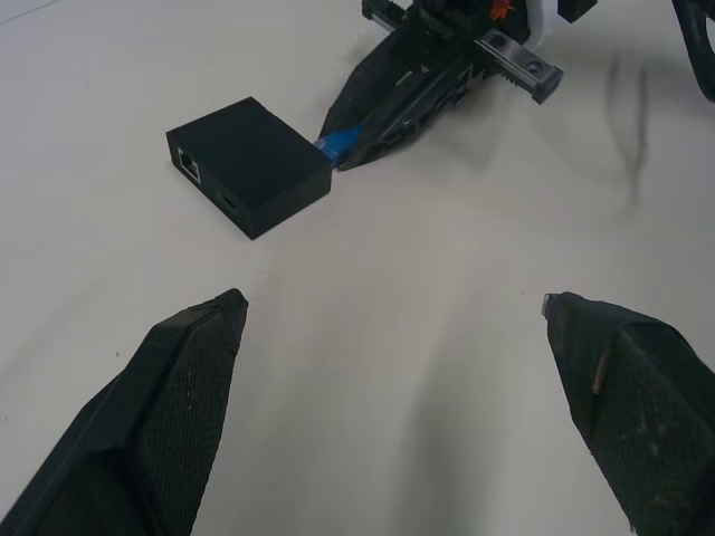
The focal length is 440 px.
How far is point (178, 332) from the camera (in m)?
0.07
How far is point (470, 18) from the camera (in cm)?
18.5
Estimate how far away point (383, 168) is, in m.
0.20
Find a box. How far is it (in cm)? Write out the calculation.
Location: (249, 165)
Endpoints: (204, 116), (300, 209)
Size in the image = sqrt((300 - 204)^2 + (209 - 116)^2) = 134 px
Actual size: about 5.8 cm
Distance from the camera = focal length * actual size / size in the image = 440 * 5.8 / 134 = 19.0 cm
